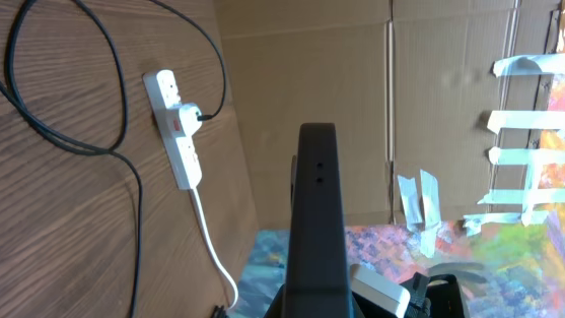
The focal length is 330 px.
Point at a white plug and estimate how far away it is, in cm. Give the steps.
Position in the image: (175, 115)
Endpoints: (163, 70), (199, 180)
Size in the image = sqrt((199 - 163)**2 + (180 - 70)**2) = 116 px
Actual size ~ 20.0 cm
Depth = focal length * actual size / size in the image = 330 * 20.0 / 116 = 56.9 cm
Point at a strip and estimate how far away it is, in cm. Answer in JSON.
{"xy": [527, 120], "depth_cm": 93.5}
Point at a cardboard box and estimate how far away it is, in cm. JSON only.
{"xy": [370, 65], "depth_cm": 89.2}
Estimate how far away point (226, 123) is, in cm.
87.1
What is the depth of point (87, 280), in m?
0.380
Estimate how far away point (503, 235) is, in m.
1.102
